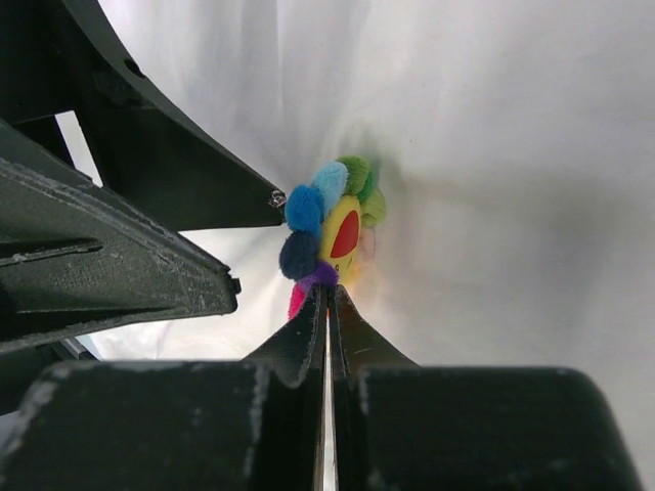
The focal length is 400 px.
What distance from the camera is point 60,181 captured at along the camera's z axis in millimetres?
93

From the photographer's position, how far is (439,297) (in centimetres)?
16.1

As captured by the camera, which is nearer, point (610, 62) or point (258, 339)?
point (610, 62)

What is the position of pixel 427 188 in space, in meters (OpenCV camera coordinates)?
(0.039, -0.024, 0.162)

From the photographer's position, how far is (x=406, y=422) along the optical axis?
3.2 cm

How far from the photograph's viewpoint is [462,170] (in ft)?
0.502

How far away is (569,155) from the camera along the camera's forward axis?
0.130 m

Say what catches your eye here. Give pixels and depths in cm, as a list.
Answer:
- brooch (333, 230): 14.2 cm
- shirt (512, 153): 14.1 cm

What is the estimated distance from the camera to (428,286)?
163 millimetres

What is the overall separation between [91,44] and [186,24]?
0.146m

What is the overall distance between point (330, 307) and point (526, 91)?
101 mm

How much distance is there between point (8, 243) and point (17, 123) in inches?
2.26

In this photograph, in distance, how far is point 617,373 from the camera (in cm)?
12.5

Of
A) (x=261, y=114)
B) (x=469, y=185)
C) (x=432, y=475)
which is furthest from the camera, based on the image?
(x=261, y=114)

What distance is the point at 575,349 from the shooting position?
0.132m

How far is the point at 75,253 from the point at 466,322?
132 mm

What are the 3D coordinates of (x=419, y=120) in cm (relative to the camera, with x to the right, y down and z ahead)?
(3.6, -5.2, 16.4)
